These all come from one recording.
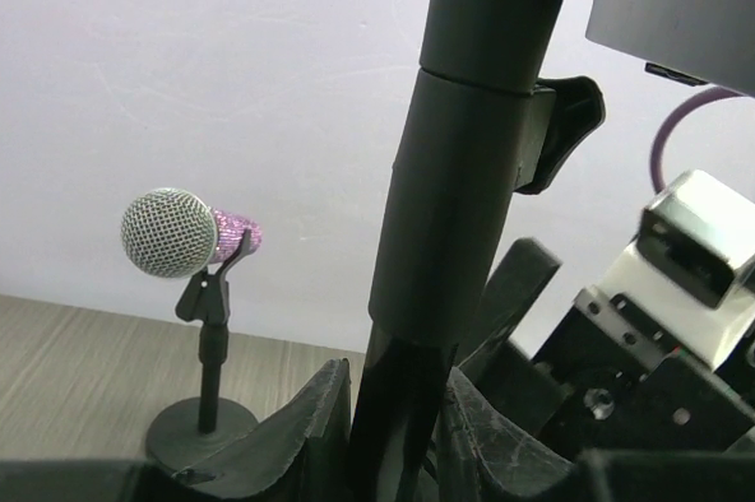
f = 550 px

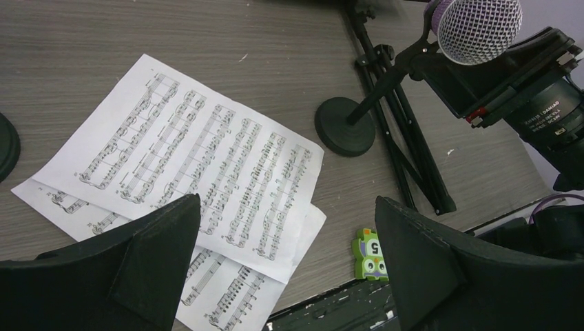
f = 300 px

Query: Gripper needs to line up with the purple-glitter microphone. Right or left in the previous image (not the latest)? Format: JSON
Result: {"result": "left"}
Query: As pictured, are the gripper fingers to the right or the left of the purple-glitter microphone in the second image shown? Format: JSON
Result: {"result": "left"}
